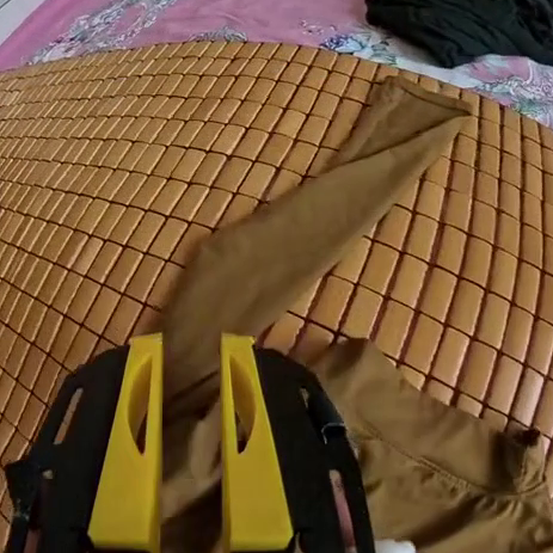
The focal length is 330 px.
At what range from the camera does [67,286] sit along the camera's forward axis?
0.843 ft

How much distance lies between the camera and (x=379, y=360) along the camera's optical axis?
0.21 meters

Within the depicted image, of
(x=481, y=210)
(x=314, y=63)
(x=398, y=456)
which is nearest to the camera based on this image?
(x=398, y=456)

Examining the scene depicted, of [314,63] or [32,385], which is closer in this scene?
[32,385]

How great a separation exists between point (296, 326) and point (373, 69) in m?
0.30

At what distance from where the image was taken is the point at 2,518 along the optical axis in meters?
0.17

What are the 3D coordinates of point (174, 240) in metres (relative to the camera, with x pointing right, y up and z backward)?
(-0.081, 0.031, -0.263)

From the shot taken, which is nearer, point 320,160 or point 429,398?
point 429,398

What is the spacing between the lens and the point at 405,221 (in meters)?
0.26

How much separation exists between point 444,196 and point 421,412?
171 mm

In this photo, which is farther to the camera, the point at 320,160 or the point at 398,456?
the point at 320,160

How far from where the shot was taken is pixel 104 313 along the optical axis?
0.795 feet

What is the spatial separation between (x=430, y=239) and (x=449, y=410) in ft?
0.40

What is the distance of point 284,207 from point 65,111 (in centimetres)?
35.4

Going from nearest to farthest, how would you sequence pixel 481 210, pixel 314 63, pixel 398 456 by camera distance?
pixel 398 456, pixel 481 210, pixel 314 63

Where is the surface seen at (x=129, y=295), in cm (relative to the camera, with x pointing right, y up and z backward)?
(-11.6, -1.3, -24.7)

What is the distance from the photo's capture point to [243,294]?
9.44 inches

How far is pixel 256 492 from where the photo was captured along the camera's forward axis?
60 millimetres

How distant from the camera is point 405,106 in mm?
311

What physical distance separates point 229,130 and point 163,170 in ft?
0.24

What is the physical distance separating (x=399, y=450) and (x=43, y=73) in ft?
2.37

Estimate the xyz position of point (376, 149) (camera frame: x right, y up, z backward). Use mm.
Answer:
(92, 112, -291)

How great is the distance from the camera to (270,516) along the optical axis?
0.06 meters
